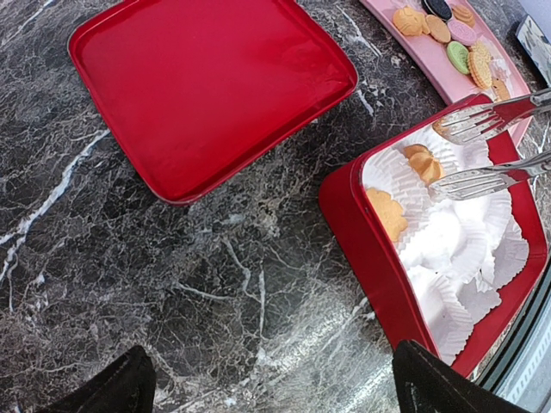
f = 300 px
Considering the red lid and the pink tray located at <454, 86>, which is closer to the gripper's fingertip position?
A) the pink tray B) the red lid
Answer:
B)
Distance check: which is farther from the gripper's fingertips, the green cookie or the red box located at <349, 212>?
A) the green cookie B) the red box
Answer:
A)
